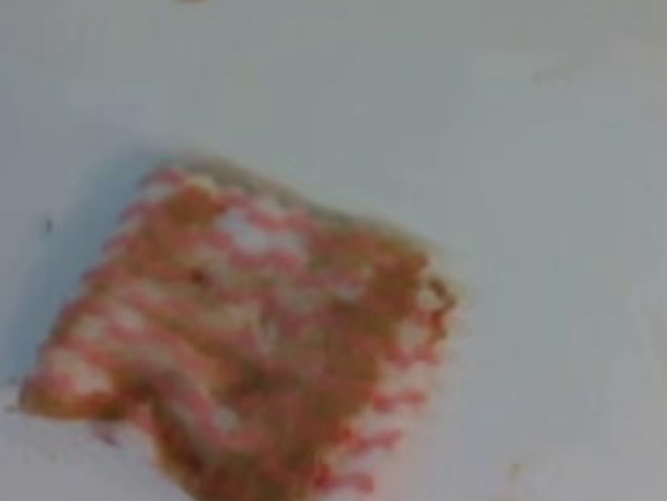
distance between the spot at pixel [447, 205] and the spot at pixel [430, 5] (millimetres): 74
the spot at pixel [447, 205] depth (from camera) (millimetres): 325
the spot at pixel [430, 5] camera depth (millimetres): 346
